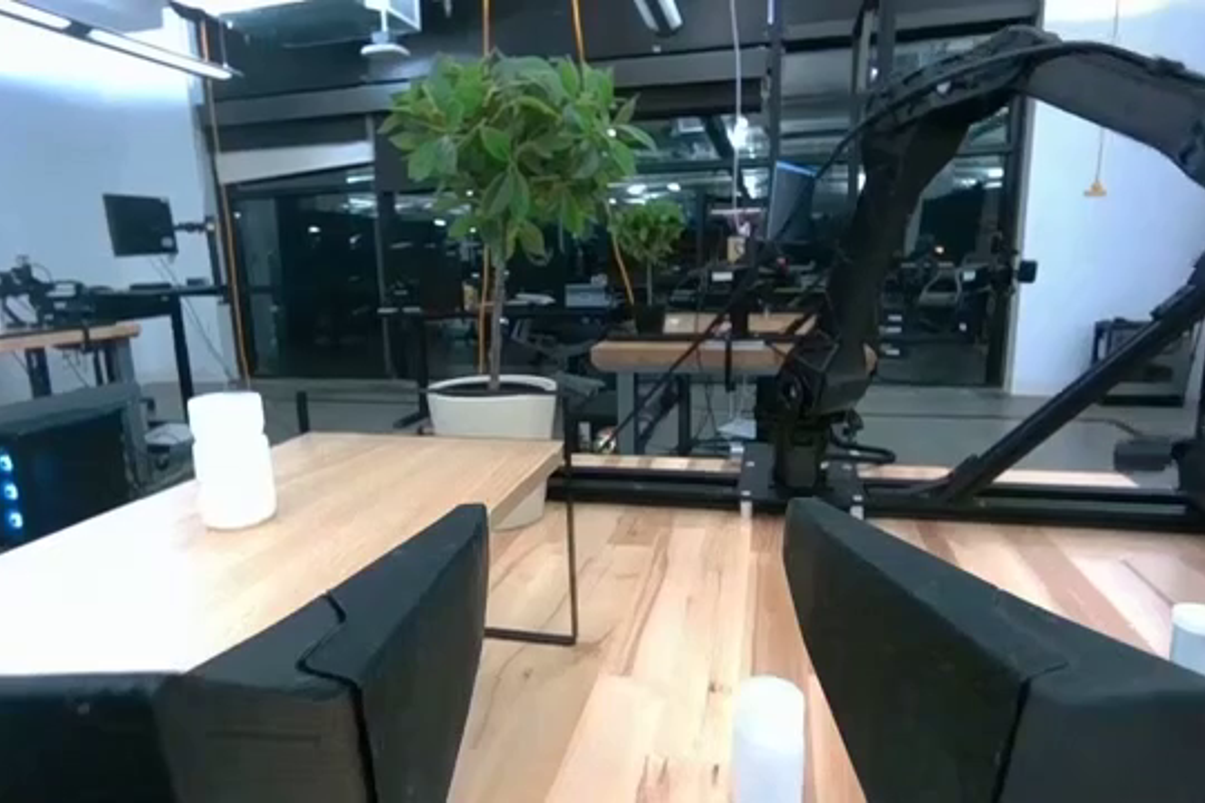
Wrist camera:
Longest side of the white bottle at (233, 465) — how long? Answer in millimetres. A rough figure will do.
62mm
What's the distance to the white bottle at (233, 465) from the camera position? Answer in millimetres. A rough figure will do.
330mm
